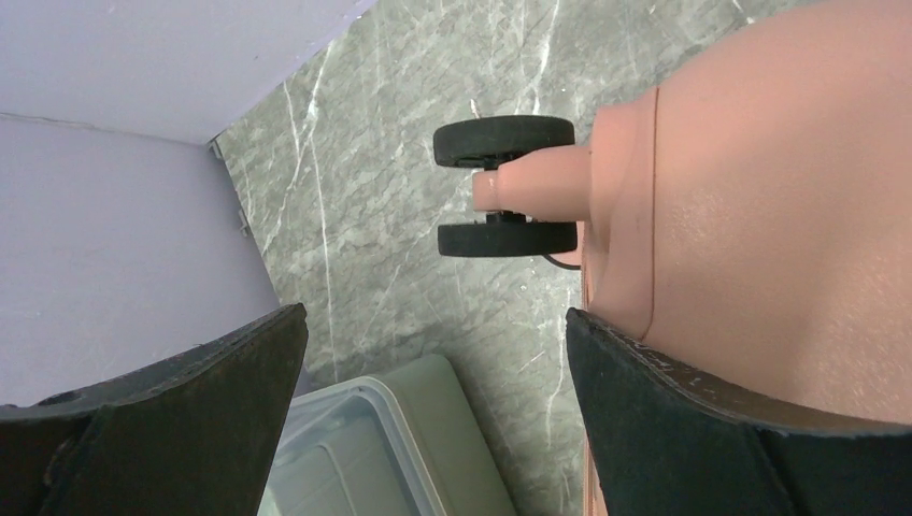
How far does the camera sit from the small wheel located at (476, 144)? Give it in centimetres.
15.6 centimeters
How far must I translate sideways so my jaws align with the small wheel located at (476, 144)? Give it in centimetres.
1.3 centimeters to the right
